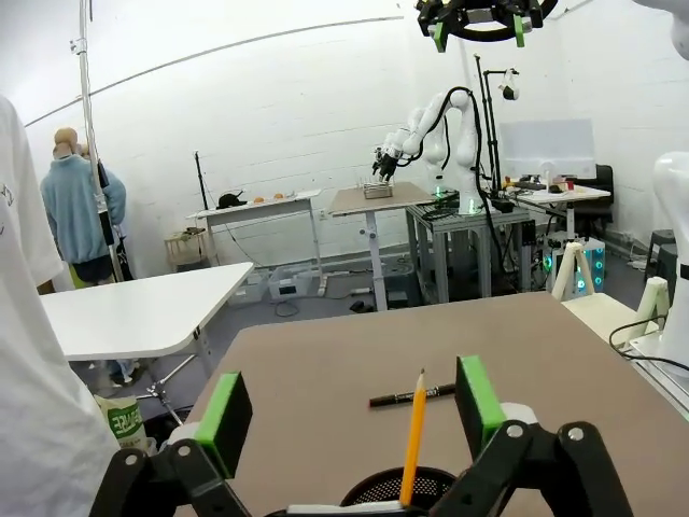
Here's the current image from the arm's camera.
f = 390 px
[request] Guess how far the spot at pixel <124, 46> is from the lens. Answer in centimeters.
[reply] Looks like 364.3 cm.
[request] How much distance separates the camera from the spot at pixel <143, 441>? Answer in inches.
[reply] Close to 57.6 in.
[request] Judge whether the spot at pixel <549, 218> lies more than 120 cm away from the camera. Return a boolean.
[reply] true
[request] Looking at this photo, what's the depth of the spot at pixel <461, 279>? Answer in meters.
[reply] Looks like 2.700 m.
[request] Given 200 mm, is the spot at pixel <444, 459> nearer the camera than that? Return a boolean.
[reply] false
